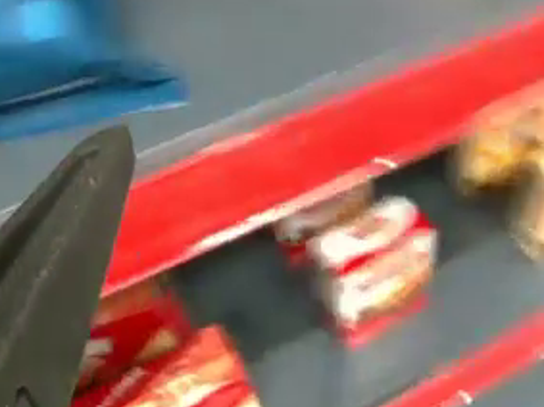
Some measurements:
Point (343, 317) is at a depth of 59.8 centimetres.
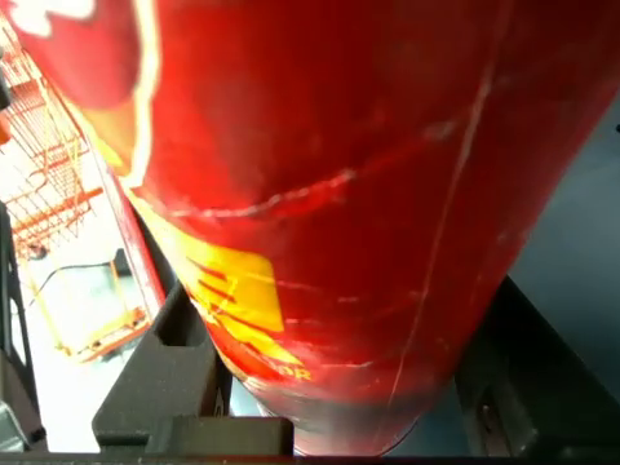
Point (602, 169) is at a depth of 28.8 centimetres.
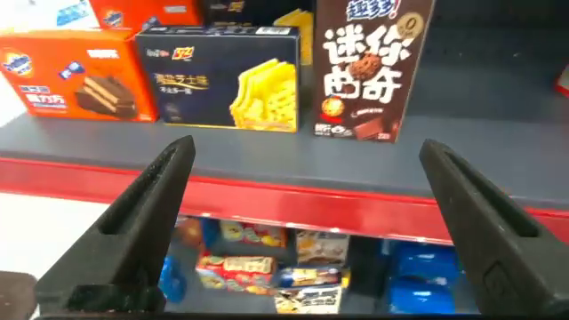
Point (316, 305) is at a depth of 47.5 centimetres.
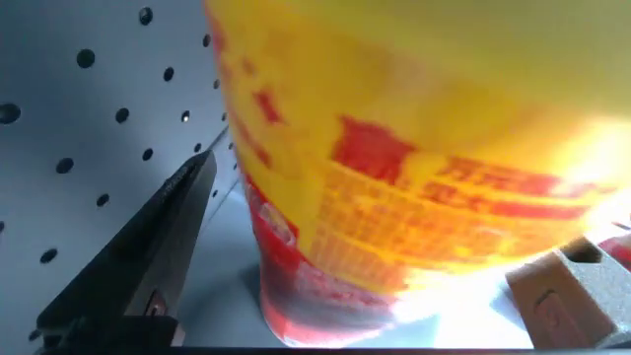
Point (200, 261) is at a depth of 19.6 centimetres.
